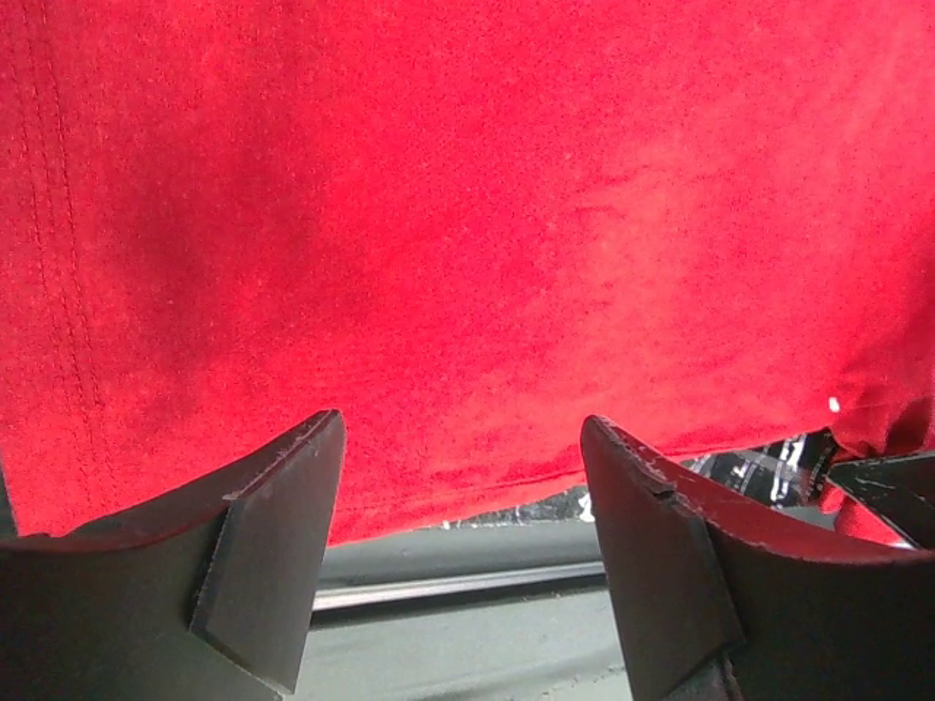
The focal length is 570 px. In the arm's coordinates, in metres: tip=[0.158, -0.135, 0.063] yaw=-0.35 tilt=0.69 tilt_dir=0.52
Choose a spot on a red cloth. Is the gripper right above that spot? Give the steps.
Red cloth: at (472, 227)
Spot straight below the gripper: (387, 360)
Offset right in the picture ≈ 0.032 m
Offset up in the picture ≈ 0.044 m
Picture right, in the arm's axes = (cos(yaw), sin(yaw)) = (cos(-0.35), sin(-0.35)) = (0.939, -0.343)
Picture up, in the arm's axes = (-sin(yaw), cos(yaw)) = (0.343, 0.939)
Move = offset right · picture right + offset up · picture up = 0.032 · (0.939, -0.343) + 0.044 · (0.343, 0.939) = (0.045, 0.030) m
Target = tip + move = (0.158, -0.135) + (0.045, 0.030) = (0.203, -0.105) m
Distance to move = √(0.045² + 0.030²) = 0.054 m
Lined up (within 0.02 m)? 0.054 ≥ 0.02, so no
